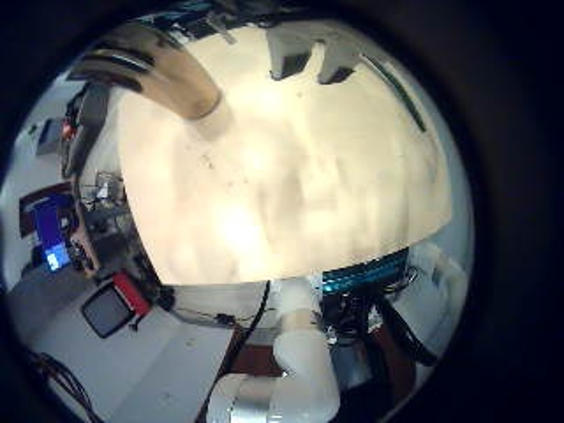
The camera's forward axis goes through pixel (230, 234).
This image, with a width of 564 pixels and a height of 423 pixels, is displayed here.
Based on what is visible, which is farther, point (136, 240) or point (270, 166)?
point (136, 240)

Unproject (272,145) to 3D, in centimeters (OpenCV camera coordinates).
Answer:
(7.3, -16.4, 20.8)

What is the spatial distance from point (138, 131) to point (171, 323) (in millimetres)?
2012

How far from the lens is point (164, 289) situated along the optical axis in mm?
1516

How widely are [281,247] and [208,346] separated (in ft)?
4.960

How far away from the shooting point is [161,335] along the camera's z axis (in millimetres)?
1244

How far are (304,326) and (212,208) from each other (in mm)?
285

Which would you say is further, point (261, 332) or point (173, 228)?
point (261, 332)

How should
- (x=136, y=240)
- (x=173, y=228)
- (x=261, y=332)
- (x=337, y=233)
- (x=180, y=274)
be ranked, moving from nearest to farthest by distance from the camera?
(x=337, y=233) → (x=173, y=228) → (x=180, y=274) → (x=261, y=332) → (x=136, y=240)

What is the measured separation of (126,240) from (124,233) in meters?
0.102

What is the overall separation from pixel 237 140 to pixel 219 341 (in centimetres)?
166.9

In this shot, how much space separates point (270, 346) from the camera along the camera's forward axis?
108.7cm

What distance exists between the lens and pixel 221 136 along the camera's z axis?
8.92 inches

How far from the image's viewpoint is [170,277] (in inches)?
15.71

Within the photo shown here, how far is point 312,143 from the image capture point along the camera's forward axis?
18.5 cm

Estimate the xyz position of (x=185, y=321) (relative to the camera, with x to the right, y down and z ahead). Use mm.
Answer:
(-643, 1203, 1551)

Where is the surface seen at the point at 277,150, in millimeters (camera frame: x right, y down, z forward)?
(82, -154, 209)

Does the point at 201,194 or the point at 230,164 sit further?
the point at 201,194

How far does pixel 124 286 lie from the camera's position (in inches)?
40.88

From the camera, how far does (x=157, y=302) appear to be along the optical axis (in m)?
1.517

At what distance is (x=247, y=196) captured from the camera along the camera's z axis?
252mm

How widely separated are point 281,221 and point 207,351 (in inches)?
60.64

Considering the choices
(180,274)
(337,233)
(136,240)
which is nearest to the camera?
(337,233)
